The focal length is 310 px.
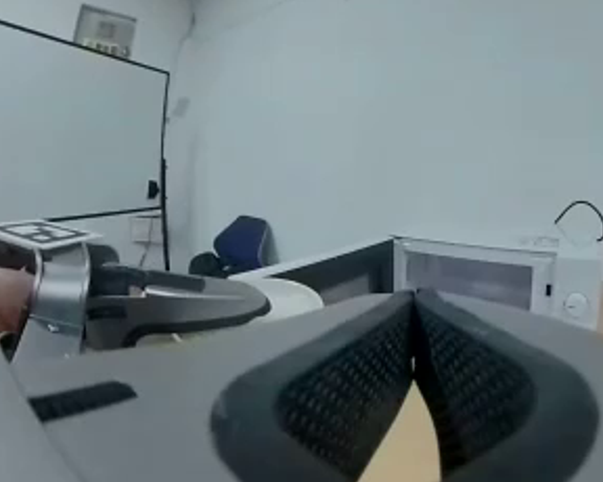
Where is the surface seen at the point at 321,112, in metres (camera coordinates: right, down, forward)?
(0.070, -0.591, 1.421)

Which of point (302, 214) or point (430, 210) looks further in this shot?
point (302, 214)

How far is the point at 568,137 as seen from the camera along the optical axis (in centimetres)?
70.3

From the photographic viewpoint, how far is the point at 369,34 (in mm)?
1155

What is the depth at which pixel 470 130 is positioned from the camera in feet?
3.074

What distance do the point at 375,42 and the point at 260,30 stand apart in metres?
0.898

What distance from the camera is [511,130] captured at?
83.1 centimetres

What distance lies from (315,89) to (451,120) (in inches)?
28.71

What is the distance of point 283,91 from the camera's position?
5.231 feet

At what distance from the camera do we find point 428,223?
1.138m

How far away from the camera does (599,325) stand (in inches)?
20.89

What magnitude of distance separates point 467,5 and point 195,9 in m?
2.396

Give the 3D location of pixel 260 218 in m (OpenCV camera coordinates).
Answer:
(-0.228, -0.119, 1.878)

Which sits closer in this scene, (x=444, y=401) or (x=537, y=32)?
(x=444, y=401)

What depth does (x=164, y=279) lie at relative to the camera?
206 millimetres

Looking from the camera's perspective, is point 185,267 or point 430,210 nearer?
point 430,210

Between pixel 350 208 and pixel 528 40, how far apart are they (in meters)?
0.993
